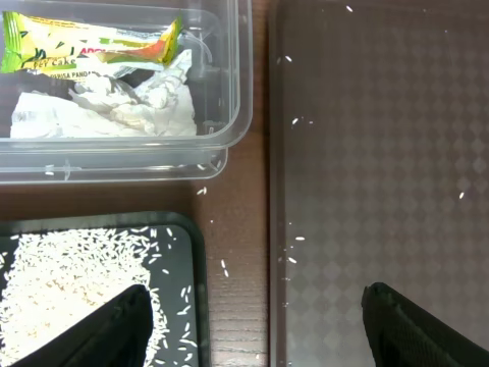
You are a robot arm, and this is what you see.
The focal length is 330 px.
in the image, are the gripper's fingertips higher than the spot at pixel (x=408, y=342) yes
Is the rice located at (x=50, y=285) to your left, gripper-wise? yes
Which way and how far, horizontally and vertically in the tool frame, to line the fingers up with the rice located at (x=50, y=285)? left by 15 cm and down by 10 cm
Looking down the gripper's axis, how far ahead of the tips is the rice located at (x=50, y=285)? 11 cm
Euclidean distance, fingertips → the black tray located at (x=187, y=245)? 17 cm
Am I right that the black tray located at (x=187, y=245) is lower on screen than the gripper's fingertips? no
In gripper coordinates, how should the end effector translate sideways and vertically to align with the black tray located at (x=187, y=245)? left by 5 cm and down by 8 cm
